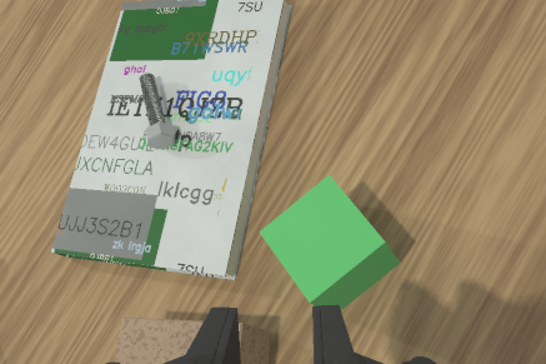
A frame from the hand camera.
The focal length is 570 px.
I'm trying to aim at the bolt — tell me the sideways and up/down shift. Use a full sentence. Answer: Depth aside, aligning with the bolt needs a move of 0.084 meters to the left and 0.038 meters up.
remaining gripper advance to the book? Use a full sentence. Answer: Only counting the approach direction, the book is forward of the fingertip plane by 0.207 meters.
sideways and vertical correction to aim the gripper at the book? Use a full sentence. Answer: In its own frame, the gripper should go toward the book by 0.050 meters to the left and 0.033 meters up.
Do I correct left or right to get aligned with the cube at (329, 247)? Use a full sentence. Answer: Relative to the gripper, the cube at (329, 247) is on the right.
